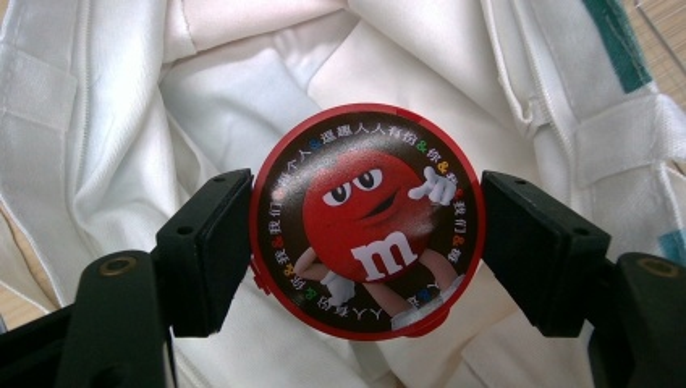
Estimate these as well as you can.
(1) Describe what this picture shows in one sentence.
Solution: A black two-fingered gripper is on either side of a round red container with a cartoon candy character on its lid, above an open white cloth item.
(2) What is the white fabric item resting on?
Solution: A wooden surface
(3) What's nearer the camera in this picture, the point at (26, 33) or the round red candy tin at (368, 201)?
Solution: The round red candy tin at (368, 201).
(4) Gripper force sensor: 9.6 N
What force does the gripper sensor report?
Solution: 9.6 N
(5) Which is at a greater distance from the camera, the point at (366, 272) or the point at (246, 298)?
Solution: The point at (246, 298).
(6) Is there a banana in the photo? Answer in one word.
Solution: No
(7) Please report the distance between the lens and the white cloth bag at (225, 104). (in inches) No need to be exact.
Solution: 8 in.
